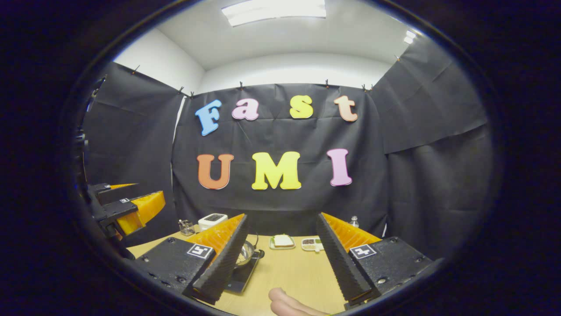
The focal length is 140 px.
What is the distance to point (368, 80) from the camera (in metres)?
1.41

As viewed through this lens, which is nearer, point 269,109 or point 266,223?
point 266,223

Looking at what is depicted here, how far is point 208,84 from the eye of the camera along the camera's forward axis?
5.327 ft

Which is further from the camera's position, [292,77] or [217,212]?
[292,77]

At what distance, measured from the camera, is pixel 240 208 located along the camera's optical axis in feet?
3.23

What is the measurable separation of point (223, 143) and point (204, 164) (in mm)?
256

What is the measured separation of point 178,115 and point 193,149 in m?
0.47

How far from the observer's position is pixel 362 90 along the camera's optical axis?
1.11m

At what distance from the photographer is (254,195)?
39.46 inches

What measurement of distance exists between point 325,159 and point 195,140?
1086mm

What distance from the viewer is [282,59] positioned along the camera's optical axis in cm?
151.8

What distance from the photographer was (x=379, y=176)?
914mm

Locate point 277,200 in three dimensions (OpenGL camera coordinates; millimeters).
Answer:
(-28, -320, -981)

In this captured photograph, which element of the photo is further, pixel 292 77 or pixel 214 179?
pixel 292 77

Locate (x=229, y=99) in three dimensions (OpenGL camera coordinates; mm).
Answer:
(-487, 650, -1143)

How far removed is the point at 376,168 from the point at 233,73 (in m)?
2.16

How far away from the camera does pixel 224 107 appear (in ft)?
3.68

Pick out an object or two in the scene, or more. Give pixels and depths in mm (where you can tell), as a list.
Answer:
- wooden table (293, 272)
- sandwich plate (282, 241): 680 mm
- divided snack tray (312, 244): 656 mm
